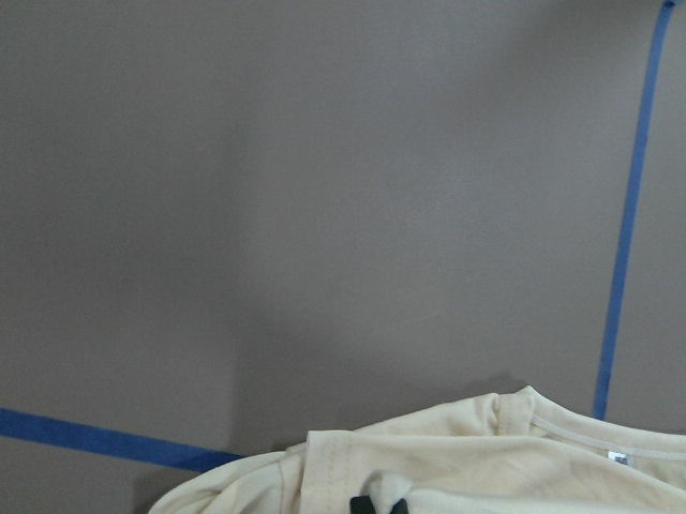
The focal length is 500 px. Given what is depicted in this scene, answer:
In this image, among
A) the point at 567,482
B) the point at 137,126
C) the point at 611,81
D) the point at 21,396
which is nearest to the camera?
the point at 21,396

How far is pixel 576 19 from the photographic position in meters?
0.310

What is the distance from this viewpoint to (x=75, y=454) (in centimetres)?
19.7

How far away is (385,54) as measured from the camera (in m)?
0.262

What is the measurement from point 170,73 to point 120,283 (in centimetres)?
9.6

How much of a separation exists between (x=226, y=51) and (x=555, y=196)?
19.8 centimetres

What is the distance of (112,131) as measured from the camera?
213mm

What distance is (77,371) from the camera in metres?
0.200

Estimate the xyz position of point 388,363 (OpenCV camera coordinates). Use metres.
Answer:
(0.022, 0.051, 0.246)

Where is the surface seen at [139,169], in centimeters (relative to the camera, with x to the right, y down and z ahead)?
(-8.8, -3.9, 21.6)

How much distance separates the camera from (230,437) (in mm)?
218

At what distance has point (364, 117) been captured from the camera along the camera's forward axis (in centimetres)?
25.5

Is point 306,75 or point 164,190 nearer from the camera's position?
point 164,190

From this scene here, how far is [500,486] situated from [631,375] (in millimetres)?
114

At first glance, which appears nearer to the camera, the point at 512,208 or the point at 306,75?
the point at 306,75

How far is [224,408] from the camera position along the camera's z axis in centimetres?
21.8

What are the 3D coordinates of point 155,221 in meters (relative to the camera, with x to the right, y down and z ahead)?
(-0.081, -0.017, 0.216)

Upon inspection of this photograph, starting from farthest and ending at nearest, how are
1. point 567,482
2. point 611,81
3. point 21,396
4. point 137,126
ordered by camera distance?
point 611,81
point 567,482
point 137,126
point 21,396

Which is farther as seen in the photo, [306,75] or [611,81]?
[611,81]

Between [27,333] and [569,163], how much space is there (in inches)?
11.50

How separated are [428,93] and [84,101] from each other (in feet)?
0.550

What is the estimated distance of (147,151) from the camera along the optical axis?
8.57 inches

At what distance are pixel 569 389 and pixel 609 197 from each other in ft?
0.393
